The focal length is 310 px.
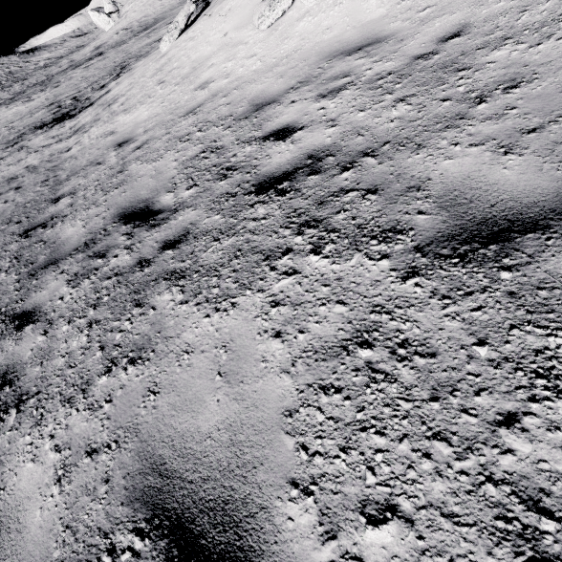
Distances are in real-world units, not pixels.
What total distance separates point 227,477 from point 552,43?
4.48 metres

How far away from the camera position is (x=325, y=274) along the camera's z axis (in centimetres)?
234

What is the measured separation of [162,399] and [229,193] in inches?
95.3

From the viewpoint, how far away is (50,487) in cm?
230

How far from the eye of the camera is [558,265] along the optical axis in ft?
5.59

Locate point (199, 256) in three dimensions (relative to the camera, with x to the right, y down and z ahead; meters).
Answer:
(-0.84, -0.26, 3.20)

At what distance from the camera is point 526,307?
65.3 inches

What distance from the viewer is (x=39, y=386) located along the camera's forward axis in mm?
3047

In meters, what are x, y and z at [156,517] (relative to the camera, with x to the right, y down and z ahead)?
(-0.73, 1.40, 1.87)

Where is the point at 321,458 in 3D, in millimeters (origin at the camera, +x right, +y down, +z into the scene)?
(225, 960, 1678)

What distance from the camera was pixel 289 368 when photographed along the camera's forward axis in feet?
6.70

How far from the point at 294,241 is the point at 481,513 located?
206cm

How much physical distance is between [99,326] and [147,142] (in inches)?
185

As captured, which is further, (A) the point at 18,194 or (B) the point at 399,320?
(A) the point at 18,194

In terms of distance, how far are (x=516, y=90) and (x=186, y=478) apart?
3989 millimetres

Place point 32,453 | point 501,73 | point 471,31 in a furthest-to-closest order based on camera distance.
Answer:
point 471,31 → point 501,73 → point 32,453

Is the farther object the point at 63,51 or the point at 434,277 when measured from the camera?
the point at 63,51

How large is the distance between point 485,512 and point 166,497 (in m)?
1.71

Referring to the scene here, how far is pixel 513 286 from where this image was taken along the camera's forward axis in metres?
1.74

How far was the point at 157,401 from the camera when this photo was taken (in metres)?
2.33

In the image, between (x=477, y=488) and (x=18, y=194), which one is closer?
(x=477, y=488)

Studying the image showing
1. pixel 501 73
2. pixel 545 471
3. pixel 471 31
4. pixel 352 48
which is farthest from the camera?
pixel 352 48

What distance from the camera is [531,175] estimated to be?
6.83 feet
